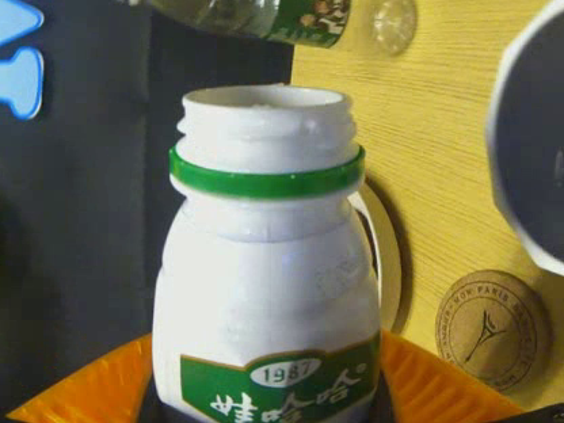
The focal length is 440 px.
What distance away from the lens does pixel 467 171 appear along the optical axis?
0.265m

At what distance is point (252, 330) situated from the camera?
90 millimetres

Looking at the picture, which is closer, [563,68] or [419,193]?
[563,68]

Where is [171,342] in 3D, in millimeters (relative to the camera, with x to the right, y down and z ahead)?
(-25, 36, 99)

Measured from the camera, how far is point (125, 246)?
0.619 meters

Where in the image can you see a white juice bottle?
(266, 297)

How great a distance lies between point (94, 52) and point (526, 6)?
0.532 m

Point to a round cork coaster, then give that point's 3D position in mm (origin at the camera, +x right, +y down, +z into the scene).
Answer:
[492, 330], at (120, 82, 229)

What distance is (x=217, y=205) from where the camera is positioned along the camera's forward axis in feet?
0.289

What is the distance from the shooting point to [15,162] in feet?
1.797

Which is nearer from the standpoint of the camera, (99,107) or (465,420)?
(465,420)

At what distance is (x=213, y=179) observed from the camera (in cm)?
8.5

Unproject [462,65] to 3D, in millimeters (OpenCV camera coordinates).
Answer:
(121, -107, 262)

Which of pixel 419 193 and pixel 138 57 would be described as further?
pixel 138 57

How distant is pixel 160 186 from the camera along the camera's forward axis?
60.7 cm

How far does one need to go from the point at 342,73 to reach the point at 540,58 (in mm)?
353

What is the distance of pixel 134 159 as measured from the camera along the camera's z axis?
58.9 centimetres

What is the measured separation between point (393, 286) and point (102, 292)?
0.480m

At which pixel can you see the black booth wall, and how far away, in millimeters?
(96,191), 588 millimeters

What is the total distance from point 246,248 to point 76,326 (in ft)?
2.174

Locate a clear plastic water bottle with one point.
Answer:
(262, 2)
